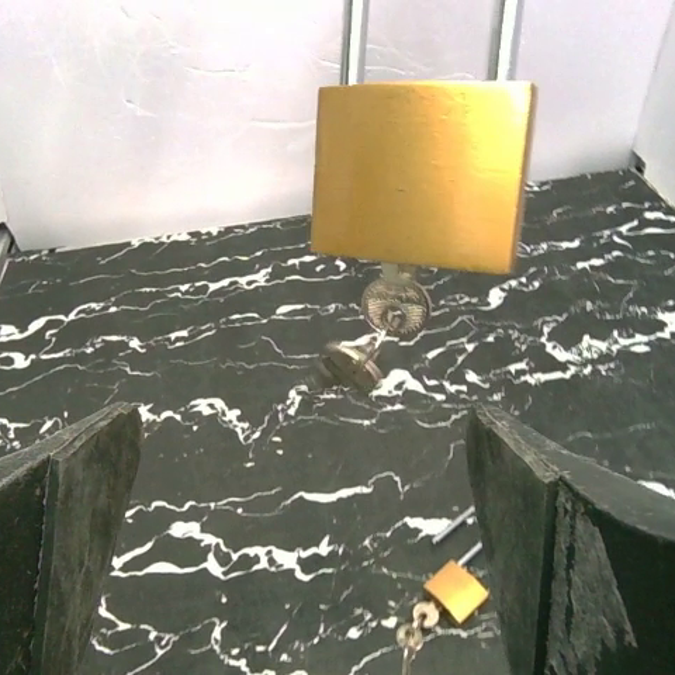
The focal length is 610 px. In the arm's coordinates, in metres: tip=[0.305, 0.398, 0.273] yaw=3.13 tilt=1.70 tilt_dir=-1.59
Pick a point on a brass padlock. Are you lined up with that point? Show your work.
Brass padlock: at (456, 589)
Going straight down, the gripper lands: below the image
Offset right in the image ≈ 0.073 m
Offset up in the image ≈ 0.067 m
Image right, in the arm's axes = (cos(yaw), sin(yaw)) = (cos(3.13), sin(3.13)) = (-1.000, 0.012)
Image up, in the arm's axes = (-sin(yaw), cos(yaw)) = (-0.012, -1.000)
Move = offset right · image right + offset up · image up = 0.073 · (-1.000, 0.012) + 0.067 · (-0.012, -1.000) = (-0.074, -0.066) m
Goal = tip + move = (0.305, 0.398) + (-0.074, -0.066) = (0.231, 0.332) m
Length of the move = √((-0.074)² + (-0.066)²) = 0.099 m
Lined up (within 0.02 m)? 0.099 ≥ 0.02, so no
